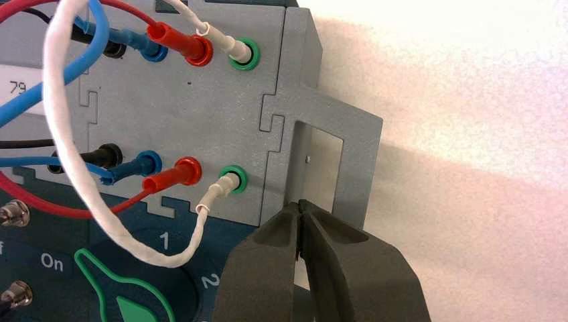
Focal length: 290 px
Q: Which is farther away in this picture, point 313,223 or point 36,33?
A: point 36,33
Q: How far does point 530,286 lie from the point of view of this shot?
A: 0.195 m
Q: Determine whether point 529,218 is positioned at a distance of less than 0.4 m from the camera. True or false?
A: true
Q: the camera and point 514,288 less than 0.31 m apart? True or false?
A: true
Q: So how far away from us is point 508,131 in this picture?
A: 0.184 m
